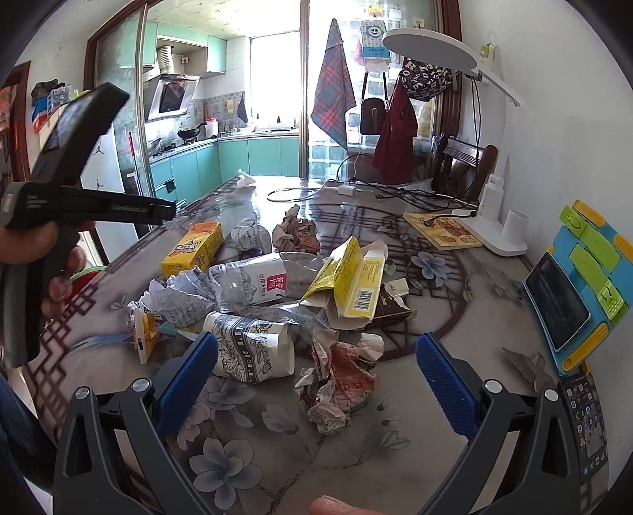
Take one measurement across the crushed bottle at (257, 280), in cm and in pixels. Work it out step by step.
True size ~ 13.7 cm
Endpoints: (213, 292), (321, 265)
Size in pixels = sqrt((321 - 213)**2 + (292 - 265)**2) = 111 px
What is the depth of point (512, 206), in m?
0.489
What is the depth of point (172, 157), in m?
1.897
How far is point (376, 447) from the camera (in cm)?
16.0
